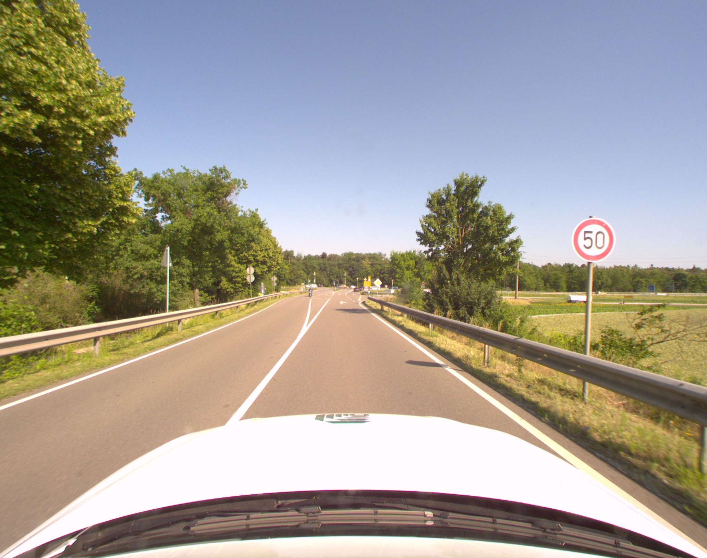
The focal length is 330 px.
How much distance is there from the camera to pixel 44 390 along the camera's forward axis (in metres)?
4.93

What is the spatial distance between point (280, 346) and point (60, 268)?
7.30m

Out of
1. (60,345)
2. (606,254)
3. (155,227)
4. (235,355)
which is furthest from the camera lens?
(155,227)

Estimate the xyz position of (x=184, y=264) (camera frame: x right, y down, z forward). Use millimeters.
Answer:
(-9615, -824, 18529)

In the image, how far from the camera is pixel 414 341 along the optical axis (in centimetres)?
958

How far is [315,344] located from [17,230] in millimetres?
7599

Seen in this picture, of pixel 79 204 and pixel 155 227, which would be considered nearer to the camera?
pixel 79 204

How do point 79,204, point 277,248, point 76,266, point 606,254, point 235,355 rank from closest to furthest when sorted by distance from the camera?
1. point 606,254
2. point 235,355
3. point 79,204
4. point 76,266
5. point 277,248

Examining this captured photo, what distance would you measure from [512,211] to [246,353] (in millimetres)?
13244

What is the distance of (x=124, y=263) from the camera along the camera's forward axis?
16.7m

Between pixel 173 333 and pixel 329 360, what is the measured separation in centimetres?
664

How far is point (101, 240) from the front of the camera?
32.5 feet

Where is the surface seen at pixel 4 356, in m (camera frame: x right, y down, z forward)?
(-5.42, 1.19, 4.89)

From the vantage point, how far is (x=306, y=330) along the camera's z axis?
1192cm

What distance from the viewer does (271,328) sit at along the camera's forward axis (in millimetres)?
12743

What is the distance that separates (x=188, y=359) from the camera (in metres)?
7.11

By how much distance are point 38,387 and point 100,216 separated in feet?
23.7

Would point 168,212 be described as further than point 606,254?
Yes

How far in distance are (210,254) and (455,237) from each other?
15.8 meters

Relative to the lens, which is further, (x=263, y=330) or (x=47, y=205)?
(x=263, y=330)

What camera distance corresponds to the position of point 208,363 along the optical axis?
674cm

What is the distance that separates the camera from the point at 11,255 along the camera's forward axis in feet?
23.7

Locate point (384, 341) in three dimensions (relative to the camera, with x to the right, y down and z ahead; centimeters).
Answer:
(90, 179, 964)
